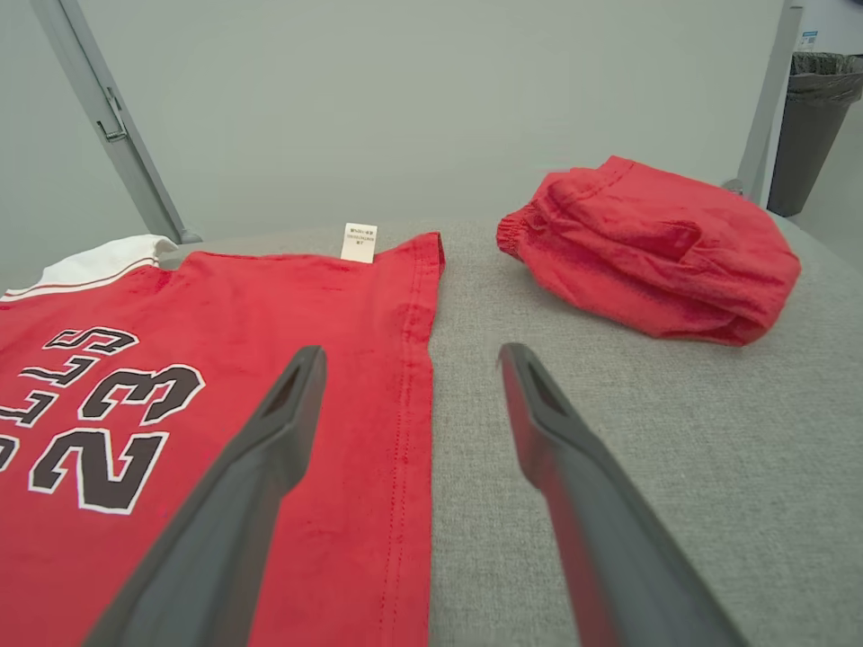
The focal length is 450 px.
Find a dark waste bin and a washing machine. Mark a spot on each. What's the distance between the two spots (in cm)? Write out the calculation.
Dark waste bin: at (831, 77), depth ~ 80.1 cm
Washing machine: at (847, 25), depth ~ 167.3 cm
Offset in the image plane ~ 123.1 cm
Depth offset = 167.3 - 80.1 = 87.2 cm
Distance = sqrt(offset in the image plane**2 + depth offset**2) = sqrt(123.1**2 + 87.2**2) = 150.9 cm
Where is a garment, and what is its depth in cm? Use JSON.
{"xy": [638, 241], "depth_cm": 24.3}
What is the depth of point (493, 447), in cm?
20.6
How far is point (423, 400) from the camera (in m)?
0.224
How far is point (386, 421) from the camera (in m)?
0.214
